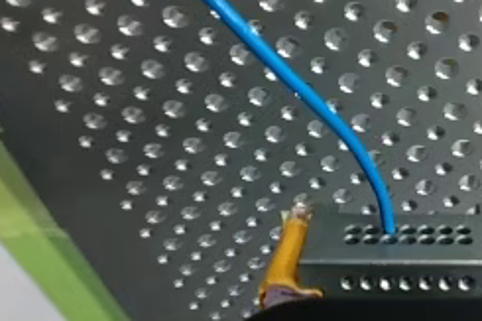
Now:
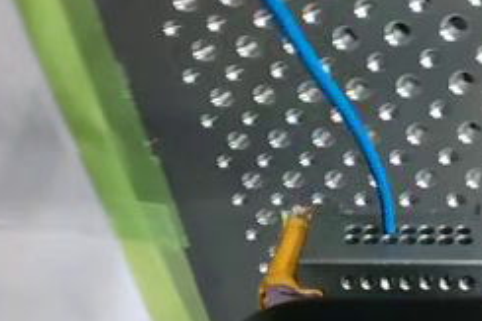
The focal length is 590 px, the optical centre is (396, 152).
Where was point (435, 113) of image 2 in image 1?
out of view
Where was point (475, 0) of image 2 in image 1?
out of view
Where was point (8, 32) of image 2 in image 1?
out of view
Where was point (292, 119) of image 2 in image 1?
out of view
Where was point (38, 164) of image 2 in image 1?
out of view
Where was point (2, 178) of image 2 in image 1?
out of view
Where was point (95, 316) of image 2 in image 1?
out of view
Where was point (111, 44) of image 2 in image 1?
out of view
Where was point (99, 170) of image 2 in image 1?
out of view
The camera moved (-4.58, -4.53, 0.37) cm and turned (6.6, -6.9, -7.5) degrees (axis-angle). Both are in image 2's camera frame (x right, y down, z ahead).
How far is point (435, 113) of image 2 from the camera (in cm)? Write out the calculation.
In image 1: out of view, so can't triangulate
Depth: about 22.0 cm
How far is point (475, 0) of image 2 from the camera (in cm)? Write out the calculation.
In image 1: out of view, so can't triangulate
Depth: about 19.4 cm
